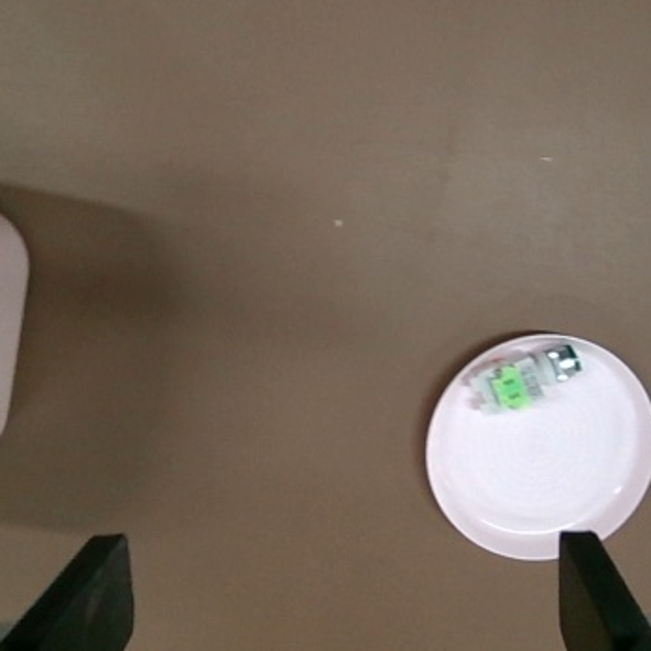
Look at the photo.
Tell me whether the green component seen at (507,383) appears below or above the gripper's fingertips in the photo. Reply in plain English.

The green component seen at (507,383) appears above the gripper's fingertips in the photo.

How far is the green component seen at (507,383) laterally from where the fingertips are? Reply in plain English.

It's 4.0 inches to the right.

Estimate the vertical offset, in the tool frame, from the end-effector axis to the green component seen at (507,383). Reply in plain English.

For the arm to point straight at the green component seen at (507,383), its up/down shift in the end effector's frame is 2.5 inches down.

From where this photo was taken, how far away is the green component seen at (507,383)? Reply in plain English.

The camera is 21.6 inches from the green component seen at (507,383).

